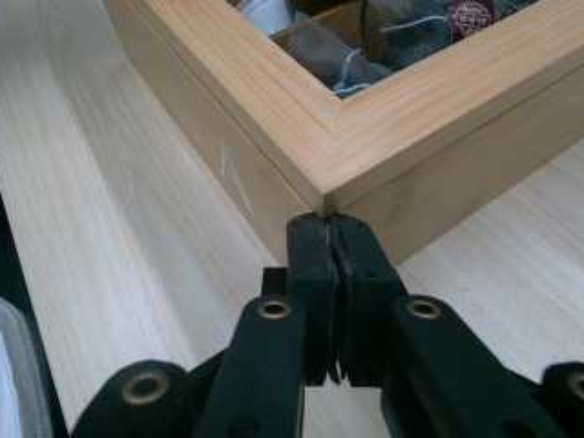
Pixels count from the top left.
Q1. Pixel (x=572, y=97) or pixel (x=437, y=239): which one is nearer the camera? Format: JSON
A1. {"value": "pixel (x=572, y=97)"}

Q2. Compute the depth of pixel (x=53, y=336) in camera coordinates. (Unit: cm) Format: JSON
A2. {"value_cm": 16.8}

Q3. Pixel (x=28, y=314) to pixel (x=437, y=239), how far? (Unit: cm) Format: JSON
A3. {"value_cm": 19.8}

